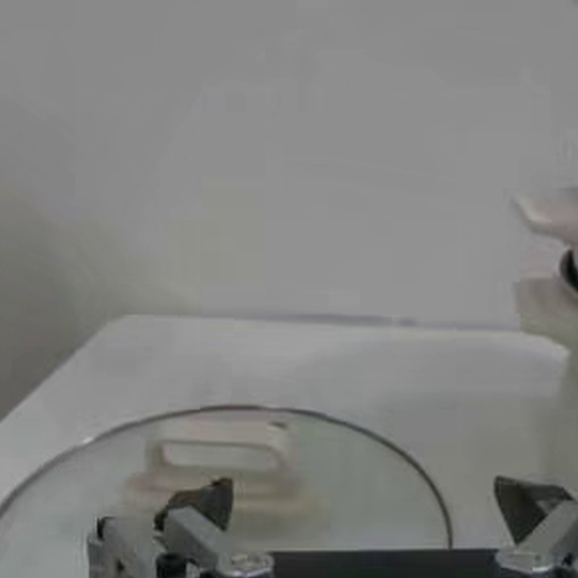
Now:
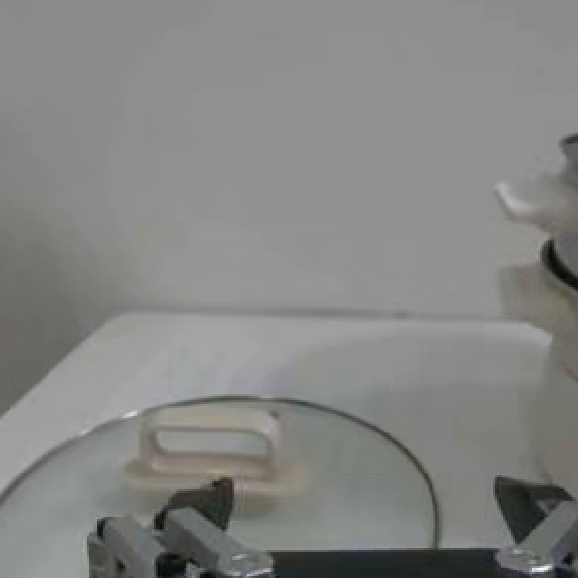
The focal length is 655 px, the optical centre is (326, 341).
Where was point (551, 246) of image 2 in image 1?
[570, 260]
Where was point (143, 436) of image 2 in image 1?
[149, 449]
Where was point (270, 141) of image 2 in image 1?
[278, 144]
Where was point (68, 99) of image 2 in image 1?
[73, 99]
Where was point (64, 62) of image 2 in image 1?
[70, 60]
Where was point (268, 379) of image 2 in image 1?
[275, 387]
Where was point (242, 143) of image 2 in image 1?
[250, 146]
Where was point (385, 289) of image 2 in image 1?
[391, 297]
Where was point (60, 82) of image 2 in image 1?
[65, 80]
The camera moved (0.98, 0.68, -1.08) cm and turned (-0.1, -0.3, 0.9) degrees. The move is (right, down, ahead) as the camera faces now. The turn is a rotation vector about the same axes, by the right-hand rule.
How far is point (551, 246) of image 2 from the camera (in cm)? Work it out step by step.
Same point in image 1: (570, 260)
Lens distortion: small
With the camera's turn undone = (570, 260) rotated by (0.1, 0.3, -0.9) degrees = (573, 255)
Shift in x = 573 - 551 = 22 px
Pixels from centre = 573 - 326 = 247 px
Depth = (focal length * move right - pixels from centre * move ahead) / shift = (655 * 0.98 - 247 * (-1.08)) / 22 = (641.9 - (-266.76)) / 22 = 908.66 / 22 = 41.3 cm
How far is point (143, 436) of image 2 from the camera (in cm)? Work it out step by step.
Same point in image 1: (149, 449)
Lens distortion: small
With the camera's turn undone = (149, 449) rotated by (0.1, 0.3, -0.9) degrees = (154, 450)
Shift in y = 450 - 436 = 14 px
Pixels from centre = 450 - 341 = 109 px
Depth = (focal length * move down - pixels from centre * move ahead) / shift = (655 * 0.68 - 109 * (-1.08)) / 14 = (445.4 - (-117.72)) / 14 = 563.12 / 14 = 40.2 cm
